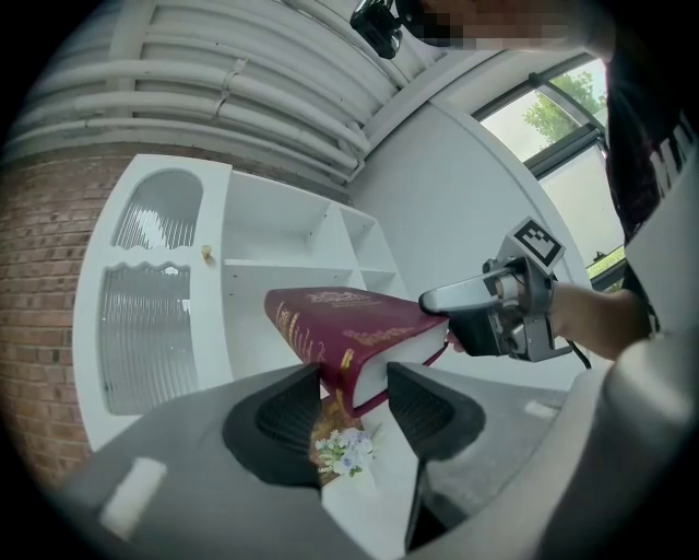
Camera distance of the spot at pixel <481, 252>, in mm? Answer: 732 mm
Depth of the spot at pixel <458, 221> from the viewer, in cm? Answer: 81 cm
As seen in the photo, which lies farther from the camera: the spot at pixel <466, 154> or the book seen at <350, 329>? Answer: the spot at pixel <466, 154>
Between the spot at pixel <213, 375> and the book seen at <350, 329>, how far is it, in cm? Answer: 25 cm
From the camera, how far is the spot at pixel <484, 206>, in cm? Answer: 71 cm
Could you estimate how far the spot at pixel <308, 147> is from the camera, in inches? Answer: 34 in
